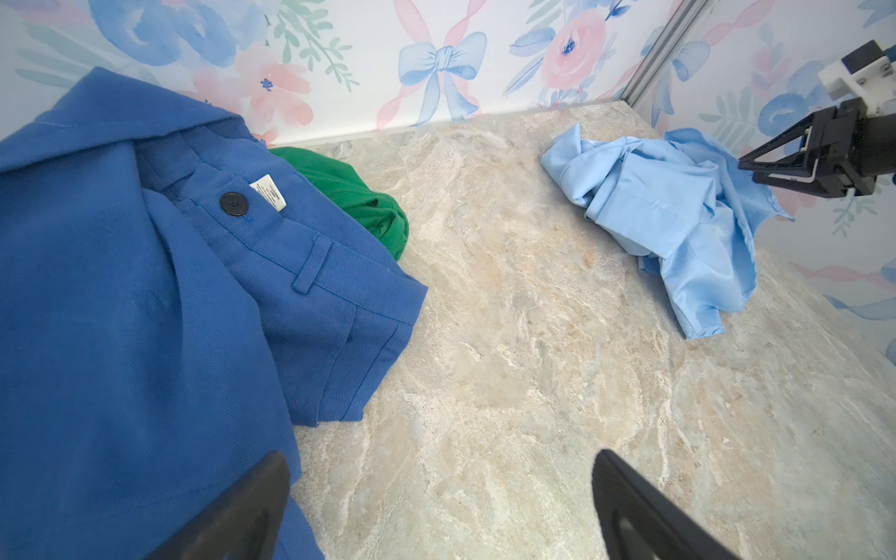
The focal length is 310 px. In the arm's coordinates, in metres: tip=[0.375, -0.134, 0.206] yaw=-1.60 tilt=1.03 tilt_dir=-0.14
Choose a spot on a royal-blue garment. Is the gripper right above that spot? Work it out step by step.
Royal-blue garment: pixel (194, 327)
Where the gripper would land: (394, 485)
Gap right in the picture ≈ -0.142 m
Gap up in the picture ≈ 0.082 m
Picture right, in the arm's axes = (cos(yaw), sin(yaw)) = (cos(-1.60), sin(-1.60)) = (-0.029, -1.000)
Picture up, in the arm's axes = (-sin(yaw), cos(yaw)) = (1.000, -0.029)
Move = gap right * picture right + gap up * picture up = -0.142 * (-0.029, -1.000) + 0.082 * (1.000, -0.029) = (0.086, 0.140) m
Target = tip + move = (0.375, -0.134) + (0.086, 0.140) = (0.461, 0.006) m
Length of the move = sqrt(0.086^2 + 0.140^2) = 0.164 m
Lined up (within 0.02 m)? 0.164 >= 0.02, so no
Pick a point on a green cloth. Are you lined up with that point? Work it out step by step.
Green cloth: pixel (374, 208)
Where the gripper would land: (394, 485)
Gap right in the picture ≈ -0.039 m
Gap up in the picture ≈ 0.215 m
Picture right, in the arm's axes = (cos(yaw), sin(yaw)) = (cos(-1.60), sin(-1.60)) = (-0.029, -1.000)
Picture up, in the arm's axes = (-sin(yaw), cos(yaw)) = (1.000, -0.029)
Move = gap right * picture right + gap up * picture up = -0.039 * (-0.029, -1.000) + 0.215 * (1.000, -0.029) = (0.216, 0.033) m
Target = tip + move = (0.375, -0.134) + (0.216, 0.033) = (0.591, -0.101) m
Length of the move = sqrt(0.216^2 + 0.033^2) = 0.219 m
Lined up (within 0.02 m)? 0.219 >= 0.02, so no
